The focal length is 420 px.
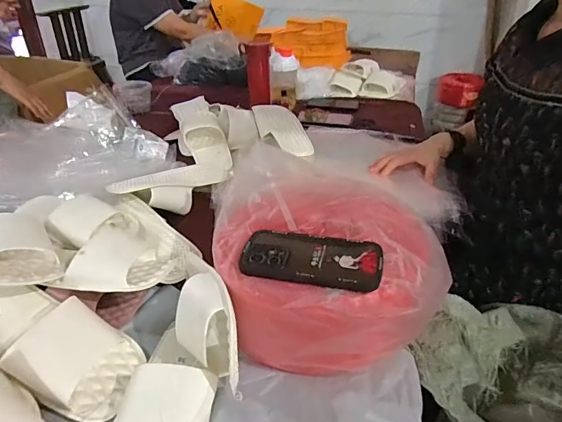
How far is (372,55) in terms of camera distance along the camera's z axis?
210.4 cm

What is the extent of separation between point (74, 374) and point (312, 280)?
286 millimetres

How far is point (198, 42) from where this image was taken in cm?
154.8

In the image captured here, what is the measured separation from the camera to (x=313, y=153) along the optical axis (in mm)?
961

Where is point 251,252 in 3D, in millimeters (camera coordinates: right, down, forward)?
(-36, 50, 505)

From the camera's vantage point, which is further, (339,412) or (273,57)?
(273,57)

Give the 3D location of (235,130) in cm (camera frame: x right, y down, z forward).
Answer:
(-10.8, -19.4, 100.4)

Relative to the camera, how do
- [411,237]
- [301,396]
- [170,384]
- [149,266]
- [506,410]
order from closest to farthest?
1. [170,384]
2. [301,396]
3. [411,237]
4. [149,266]
5. [506,410]

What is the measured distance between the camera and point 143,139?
958 millimetres

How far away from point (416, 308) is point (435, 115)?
255.6 cm

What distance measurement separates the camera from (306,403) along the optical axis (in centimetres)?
47.6

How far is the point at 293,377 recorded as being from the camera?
19.99 inches

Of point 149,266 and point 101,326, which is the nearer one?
point 101,326

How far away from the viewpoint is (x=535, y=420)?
29.19 inches

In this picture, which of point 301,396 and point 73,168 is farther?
point 73,168

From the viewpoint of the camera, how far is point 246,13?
197.4cm

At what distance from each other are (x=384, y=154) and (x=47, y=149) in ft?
2.446

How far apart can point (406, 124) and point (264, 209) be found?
2.663ft

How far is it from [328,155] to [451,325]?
51.1cm

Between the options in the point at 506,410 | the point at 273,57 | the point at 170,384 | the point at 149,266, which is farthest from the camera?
the point at 273,57

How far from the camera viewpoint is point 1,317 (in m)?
0.505

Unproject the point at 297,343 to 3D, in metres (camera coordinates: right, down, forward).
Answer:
(0.019, 0.153, 0.479)

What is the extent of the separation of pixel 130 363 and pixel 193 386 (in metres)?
0.107
